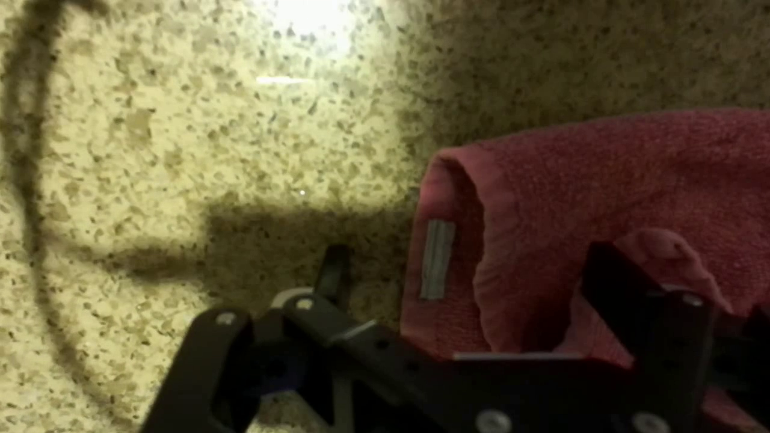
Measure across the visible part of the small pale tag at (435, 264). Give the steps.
Physical size ≈ 2.9 cm
Endpoints: (430, 299), (442, 220)
Size in the image = sqrt((442 - 430)^2 + (299 - 220)^2) = 80 px
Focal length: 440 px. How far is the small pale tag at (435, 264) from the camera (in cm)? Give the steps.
Depth = focal length * physical size / size in the image = 440 * 2.9 / 80 = 15.9 cm
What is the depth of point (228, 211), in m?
0.146
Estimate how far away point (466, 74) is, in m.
0.149
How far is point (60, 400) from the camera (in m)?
0.149
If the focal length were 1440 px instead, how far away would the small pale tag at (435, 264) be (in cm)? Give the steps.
Depth = focal length * physical size / size in the image = 1440 * 2.9 / 80 = 52.2 cm
